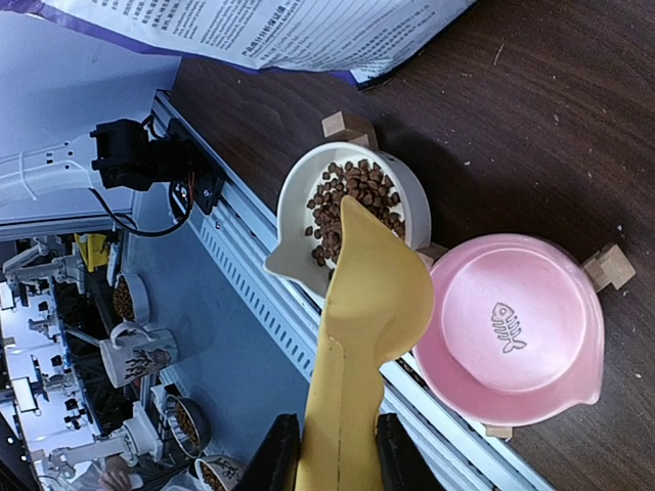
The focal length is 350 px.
Q: What is the distance between the camera and the spot at pixel (255, 308)?
A: 0.420 m
Q: What is the distance between the camera and the spot at pixel (435, 266)?
A: 0.210 m
Q: What is the distance between the camera and the spot at pixel (523, 23)?
A: 0.194 m
Q: What is the distance between the camera and the spot at pixel (476, 277)?
A: 0.221 m
